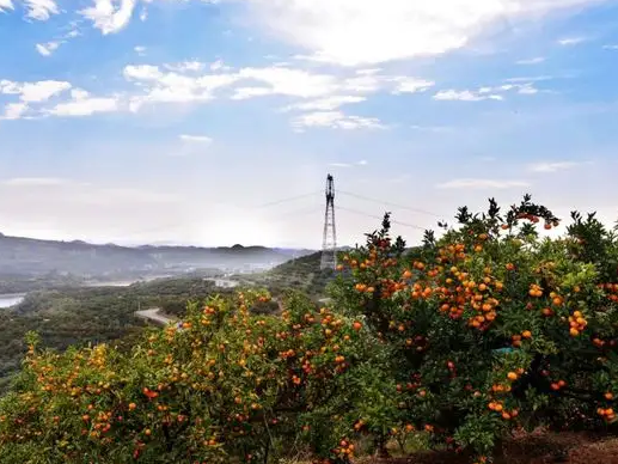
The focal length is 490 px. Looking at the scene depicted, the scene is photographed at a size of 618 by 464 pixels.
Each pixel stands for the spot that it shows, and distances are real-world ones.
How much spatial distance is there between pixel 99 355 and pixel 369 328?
5925mm

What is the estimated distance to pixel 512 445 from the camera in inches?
549

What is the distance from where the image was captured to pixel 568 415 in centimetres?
1246

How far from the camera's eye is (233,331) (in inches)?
389

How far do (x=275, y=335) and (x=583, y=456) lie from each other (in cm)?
829

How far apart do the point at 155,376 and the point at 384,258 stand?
5147 millimetres

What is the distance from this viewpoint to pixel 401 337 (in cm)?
1059

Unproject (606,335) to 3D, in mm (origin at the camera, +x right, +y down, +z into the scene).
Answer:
(5400, 1885, 8990)

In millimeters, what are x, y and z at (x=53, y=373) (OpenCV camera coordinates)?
(-5898, 3274, 11103)

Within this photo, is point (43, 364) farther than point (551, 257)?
Yes

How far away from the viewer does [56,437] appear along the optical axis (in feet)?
34.8

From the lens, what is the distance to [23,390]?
43.0 feet

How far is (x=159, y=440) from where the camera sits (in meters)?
9.39

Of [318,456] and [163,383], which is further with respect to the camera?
[318,456]

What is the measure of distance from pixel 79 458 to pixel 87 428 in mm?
820

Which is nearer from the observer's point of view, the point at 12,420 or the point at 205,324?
the point at 205,324

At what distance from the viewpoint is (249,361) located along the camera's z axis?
31.3 feet

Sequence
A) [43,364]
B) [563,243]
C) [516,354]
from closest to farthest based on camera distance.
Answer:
1. [516,354]
2. [563,243]
3. [43,364]

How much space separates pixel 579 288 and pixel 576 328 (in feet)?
2.21

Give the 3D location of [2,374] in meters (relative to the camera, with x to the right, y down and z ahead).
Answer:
(-45.44, 21.26, 71.34)

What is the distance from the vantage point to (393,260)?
10572mm

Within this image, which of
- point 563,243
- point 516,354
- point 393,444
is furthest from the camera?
point 393,444

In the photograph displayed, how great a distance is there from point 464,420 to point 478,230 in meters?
3.95
